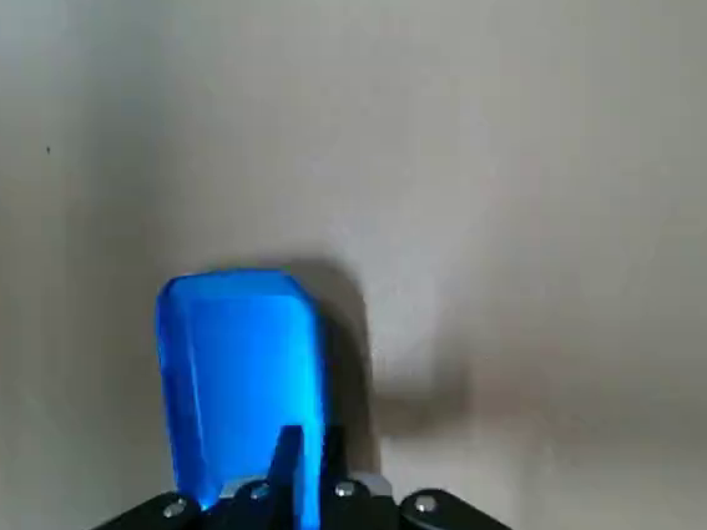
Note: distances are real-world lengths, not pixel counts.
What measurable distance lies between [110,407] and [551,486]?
213 mm

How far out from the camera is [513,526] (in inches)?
5.77

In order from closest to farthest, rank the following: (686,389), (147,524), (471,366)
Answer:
1. (147,524)
2. (686,389)
3. (471,366)

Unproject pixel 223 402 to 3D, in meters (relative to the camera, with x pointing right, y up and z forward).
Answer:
(-0.047, -0.049, 0.172)

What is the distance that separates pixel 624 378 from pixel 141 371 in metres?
0.204

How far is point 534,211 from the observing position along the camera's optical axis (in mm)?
138

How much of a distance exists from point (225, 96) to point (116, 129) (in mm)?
70

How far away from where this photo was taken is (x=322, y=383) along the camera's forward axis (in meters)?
0.164

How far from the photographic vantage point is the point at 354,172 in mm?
165

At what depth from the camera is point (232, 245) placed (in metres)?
0.195

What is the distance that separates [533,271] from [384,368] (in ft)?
0.192

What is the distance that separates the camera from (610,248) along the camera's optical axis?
129 millimetres

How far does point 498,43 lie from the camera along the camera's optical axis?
139mm

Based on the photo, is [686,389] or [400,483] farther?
[400,483]

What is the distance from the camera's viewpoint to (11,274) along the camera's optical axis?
0.286 meters

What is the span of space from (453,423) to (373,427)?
0.097 feet

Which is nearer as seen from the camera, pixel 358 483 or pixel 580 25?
pixel 358 483

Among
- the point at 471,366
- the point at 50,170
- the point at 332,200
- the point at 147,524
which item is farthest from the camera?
the point at 50,170

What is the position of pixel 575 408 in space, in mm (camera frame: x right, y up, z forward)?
(62, -40, 136)

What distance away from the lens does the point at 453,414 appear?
153mm

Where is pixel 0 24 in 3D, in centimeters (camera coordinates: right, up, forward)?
(-19.8, 13.5, 26.9)

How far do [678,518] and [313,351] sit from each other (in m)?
0.112

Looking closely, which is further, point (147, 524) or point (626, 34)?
point (626, 34)
